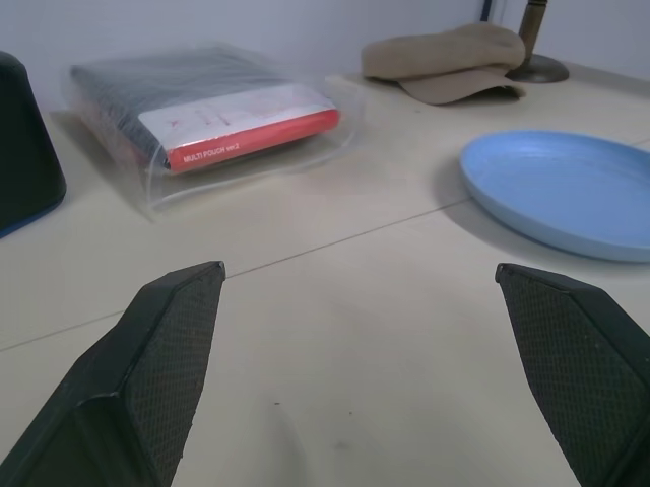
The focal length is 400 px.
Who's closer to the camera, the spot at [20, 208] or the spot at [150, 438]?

spot at [150, 438]

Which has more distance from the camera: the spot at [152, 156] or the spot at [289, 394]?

spot at [152, 156]

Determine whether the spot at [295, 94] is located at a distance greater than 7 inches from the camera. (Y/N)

Y

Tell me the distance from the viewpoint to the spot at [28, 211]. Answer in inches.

11.9

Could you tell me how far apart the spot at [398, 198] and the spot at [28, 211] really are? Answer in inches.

11.4

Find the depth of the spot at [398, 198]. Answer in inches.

12.9

